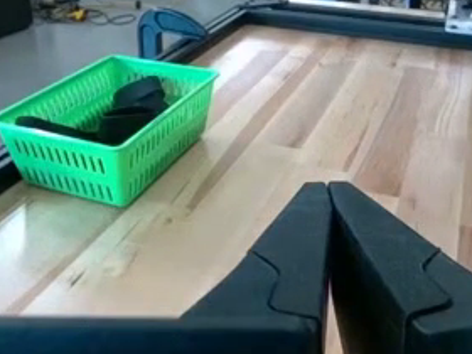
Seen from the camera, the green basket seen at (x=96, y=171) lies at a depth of 363 millimeters.
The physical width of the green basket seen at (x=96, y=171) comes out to 159 millimeters.
